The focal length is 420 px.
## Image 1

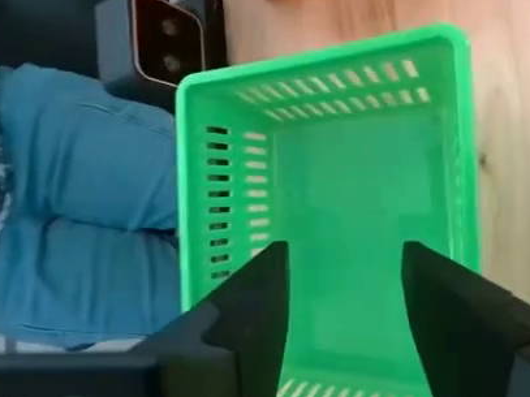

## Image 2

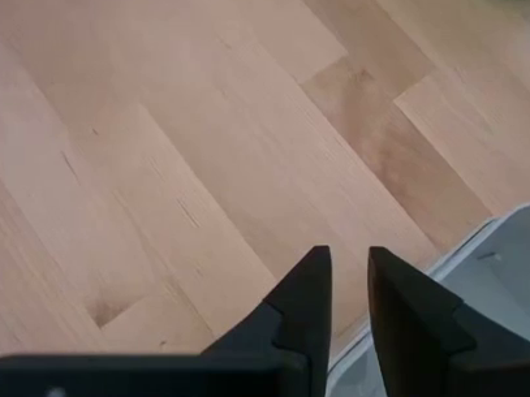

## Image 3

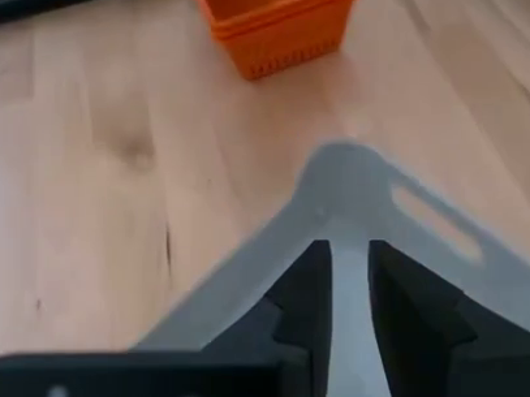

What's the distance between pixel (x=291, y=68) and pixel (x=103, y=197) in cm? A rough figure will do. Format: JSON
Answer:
{"result_cm": 18}
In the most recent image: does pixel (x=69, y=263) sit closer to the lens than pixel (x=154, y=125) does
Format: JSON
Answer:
{"result": true}
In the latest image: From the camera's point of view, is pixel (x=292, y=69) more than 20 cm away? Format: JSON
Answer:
{"result": true}
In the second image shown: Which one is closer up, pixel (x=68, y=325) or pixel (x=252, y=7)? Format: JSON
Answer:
{"result": "pixel (x=68, y=325)"}
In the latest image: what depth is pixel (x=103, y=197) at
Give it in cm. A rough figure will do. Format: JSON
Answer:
{"result_cm": 32}
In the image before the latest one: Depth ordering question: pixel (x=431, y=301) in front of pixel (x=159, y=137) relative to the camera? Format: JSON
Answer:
{"result": true}
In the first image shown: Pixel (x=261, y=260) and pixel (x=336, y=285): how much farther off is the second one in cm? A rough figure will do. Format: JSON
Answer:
{"result_cm": 11}
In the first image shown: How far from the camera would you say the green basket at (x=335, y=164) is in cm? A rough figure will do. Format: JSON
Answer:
{"result_cm": 20}
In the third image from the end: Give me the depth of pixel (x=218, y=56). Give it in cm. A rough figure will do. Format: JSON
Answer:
{"result_cm": 24}
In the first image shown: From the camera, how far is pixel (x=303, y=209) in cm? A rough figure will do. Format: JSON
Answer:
{"result_cm": 21}
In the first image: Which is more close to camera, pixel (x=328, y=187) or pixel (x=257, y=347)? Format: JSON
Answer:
{"result": "pixel (x=257, y=347)"}
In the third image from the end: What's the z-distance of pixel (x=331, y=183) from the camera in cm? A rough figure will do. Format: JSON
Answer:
{"result_cm": 20}
